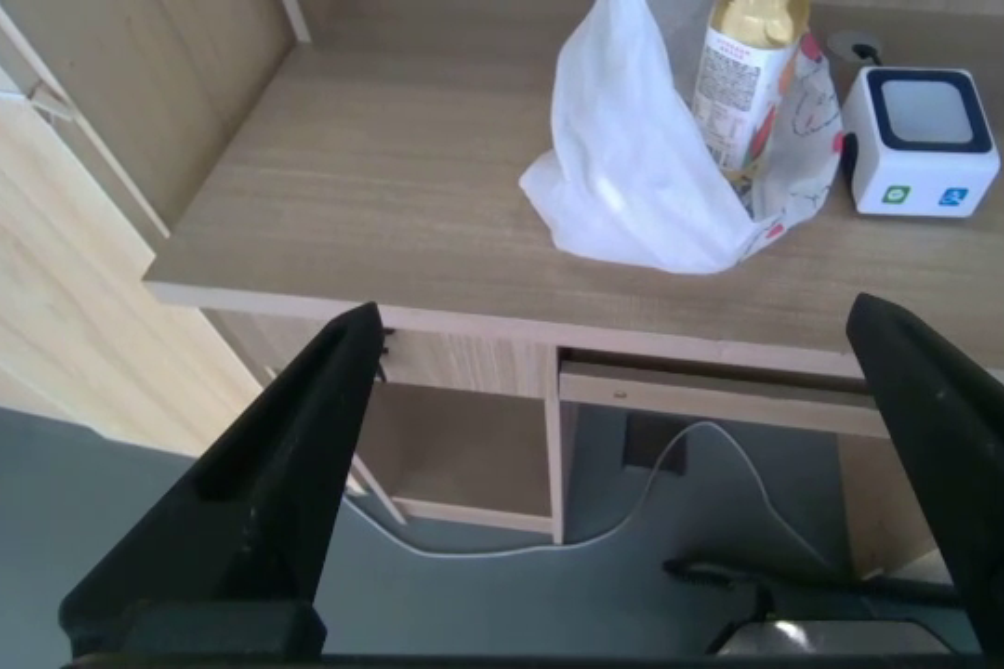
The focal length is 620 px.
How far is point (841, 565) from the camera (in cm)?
101.3
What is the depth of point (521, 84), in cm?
59.0
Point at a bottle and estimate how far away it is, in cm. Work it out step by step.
Pixel: (727, 104)
Edges: (698, 76), (781, 97)
Size in the image = √((781 - 698)² + (97 - 76)²) = 86 px
Actual size ≈ 6.2 cm
Distance from the camera = focal length × actual size / size in the image = 620 × 6.2 / 86 = 44.7 cm
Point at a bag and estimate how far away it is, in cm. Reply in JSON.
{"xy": [633, 196], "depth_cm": 40.9}
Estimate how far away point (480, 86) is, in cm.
58.7
